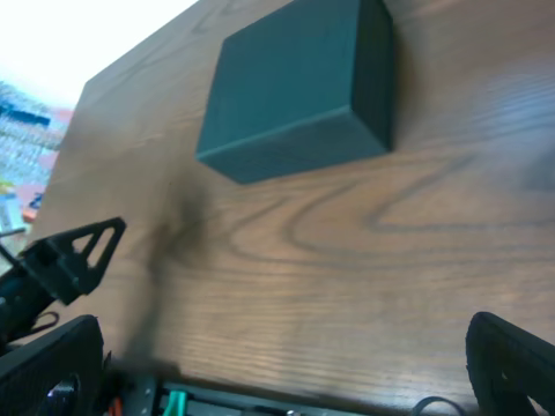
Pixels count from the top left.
depth to the spot at x=97, y=295:
62 centimetres
the spot at x=319, y=101 or the spot at x=156, y=23 in front:
the spot at x=319, y=101
the spot at x=156, y=23 to the spot at x=547, y=39 straight line:
83 centimetres
